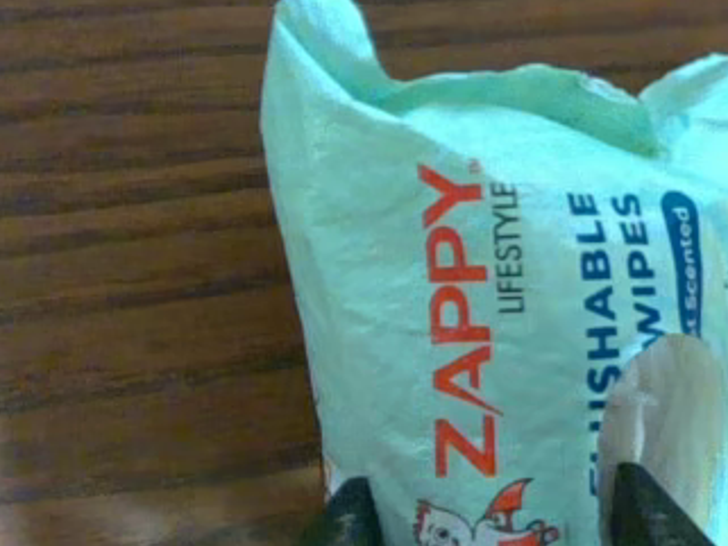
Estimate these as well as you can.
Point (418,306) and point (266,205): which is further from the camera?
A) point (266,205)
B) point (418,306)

A

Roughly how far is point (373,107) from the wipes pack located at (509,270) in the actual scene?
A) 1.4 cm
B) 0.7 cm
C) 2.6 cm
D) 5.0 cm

C

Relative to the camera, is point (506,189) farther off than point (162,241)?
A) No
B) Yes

A

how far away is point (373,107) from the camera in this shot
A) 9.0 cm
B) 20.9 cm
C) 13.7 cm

A

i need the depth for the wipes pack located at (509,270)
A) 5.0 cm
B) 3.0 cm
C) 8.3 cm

C

